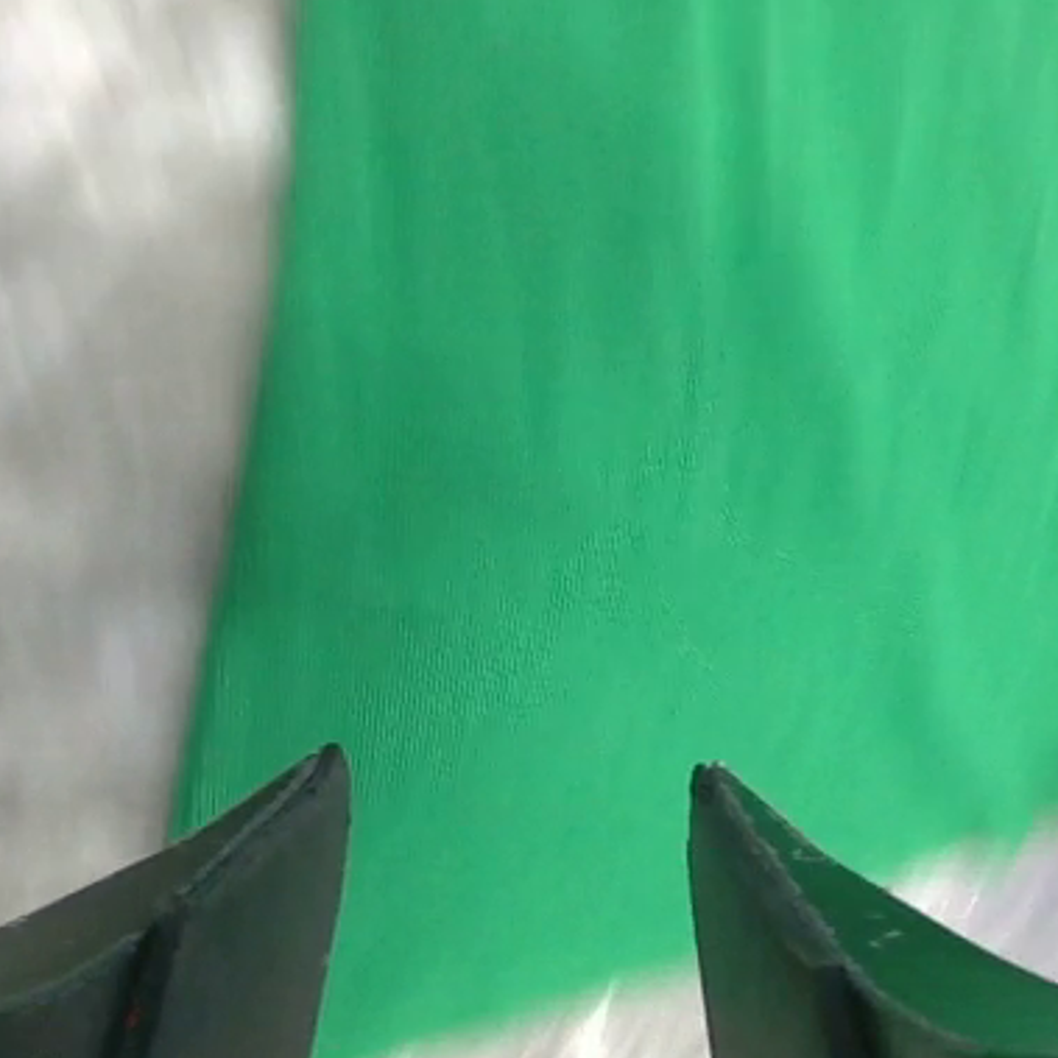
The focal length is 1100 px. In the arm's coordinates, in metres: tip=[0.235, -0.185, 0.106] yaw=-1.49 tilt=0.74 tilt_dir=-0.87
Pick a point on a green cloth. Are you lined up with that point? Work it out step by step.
Green cloth: pixel (746, 333)
Going straight down, the gripper lands at: (248, 563)
Gap right in the image ≈ 0.129 m
Gap up in the image ≈ 0.032 m
Image right, in the arm's axes = (cos(yaw), sin(yaw)) = (cos(-1.49), sin(-1.49)) = (0.081, -0.997)
Image up, in the arm's axes = (-sin(yaw), cos(yaw)) = (0.997, 0.081)
Move = gap right × image right + gap up × image up = 0.129 × (0.081, -0.997) + 0.032 × (0.997, 0.081) = (0.042, -0.126) m
Target = tip + move = (0.235, -0.185) + (0.042, -0.126) = (0.277, -0.311) m
Length of the move = √(0.042² + (-0.126)²) = 0.133 m
Lined up (within 0.02 m)? 0.133 ≥ 0.02, so no
